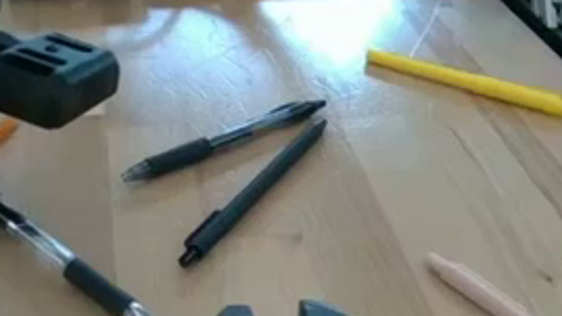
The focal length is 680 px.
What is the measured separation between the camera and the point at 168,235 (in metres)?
0.331

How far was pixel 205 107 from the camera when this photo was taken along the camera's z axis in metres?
0.427

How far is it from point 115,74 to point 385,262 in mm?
156

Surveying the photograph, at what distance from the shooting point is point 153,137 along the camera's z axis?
0.396 m

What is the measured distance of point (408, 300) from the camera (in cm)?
31.6

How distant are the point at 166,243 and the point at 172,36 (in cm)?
21.4

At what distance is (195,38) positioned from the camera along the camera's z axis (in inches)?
19.50

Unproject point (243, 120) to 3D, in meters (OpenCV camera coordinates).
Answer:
(-0.024, -0.022, 0.420)

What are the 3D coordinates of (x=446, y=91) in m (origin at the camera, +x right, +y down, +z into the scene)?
(0.107, -0.043, 0.470)

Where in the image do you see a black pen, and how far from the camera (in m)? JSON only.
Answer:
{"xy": [57, 256], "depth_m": 0.305}

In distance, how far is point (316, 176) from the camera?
38.1 centimetres

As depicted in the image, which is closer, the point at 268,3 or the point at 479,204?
the point at 479,204

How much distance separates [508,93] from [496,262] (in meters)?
0.154

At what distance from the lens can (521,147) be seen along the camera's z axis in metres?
0.426

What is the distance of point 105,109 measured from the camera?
1.352 feet

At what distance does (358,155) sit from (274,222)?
7.9 centimetres

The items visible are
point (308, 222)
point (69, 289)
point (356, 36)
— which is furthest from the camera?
point (356, 36)

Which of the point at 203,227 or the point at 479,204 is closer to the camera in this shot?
the point at 203,227
